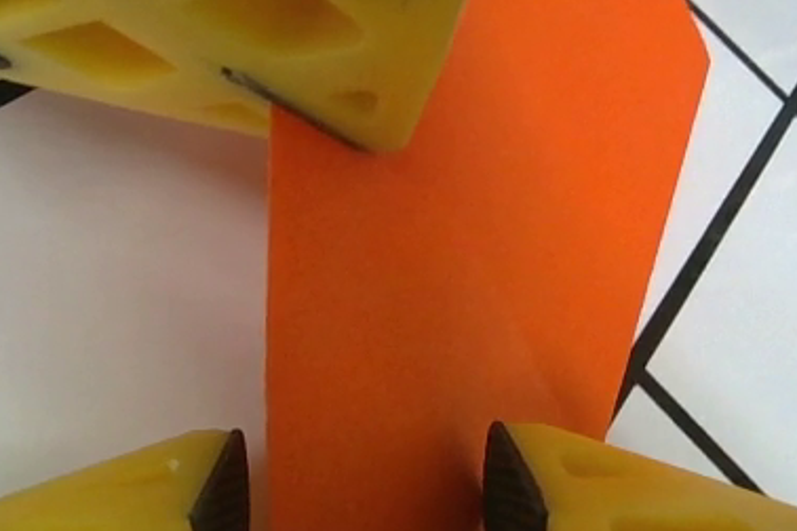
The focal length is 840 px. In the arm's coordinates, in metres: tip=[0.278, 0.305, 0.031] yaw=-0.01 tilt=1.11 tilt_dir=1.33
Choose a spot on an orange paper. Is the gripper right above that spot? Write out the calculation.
Orange paper: at (382, 304)
Where the gripper would land: (369, 472)
Gap right in the picture ≈ -0.003 m
Gap up in the picture ≈ 0.015 m
Picture right, in the arm's axes = (cos(yaw), sin(yaw)) = (cos(-0.01), sin(-0.01)) = (1.000, -0.010)
Picture up, in the arm's axes = (-sin(yaw), cos(yaw)) = (0.010, 1.000)
Move = gap right * picture right + gap up * picture up = -0.003 * (1.000, -0.010) + 0.015 * (0.010, 1.000) = (-0.003, 0.015) m
Goal = tip + move = (0.278, 0.305) + (-0.003, 0.015) = (0.275, 0.320) m
Distance to move = sqrt((-0.003)^2 + 0.015^2) = 0.015 m
Lined up (within 0.02 m)? 0.015 < 0.02, so yes
